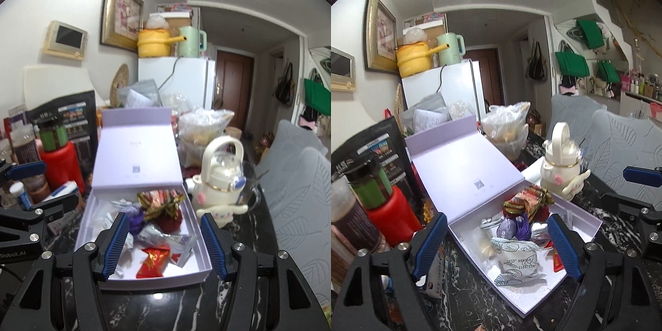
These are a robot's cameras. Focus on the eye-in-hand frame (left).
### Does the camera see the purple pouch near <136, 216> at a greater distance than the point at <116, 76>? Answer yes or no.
no

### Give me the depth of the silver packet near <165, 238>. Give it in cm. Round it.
25 cm

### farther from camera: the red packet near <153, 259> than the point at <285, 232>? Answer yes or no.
no

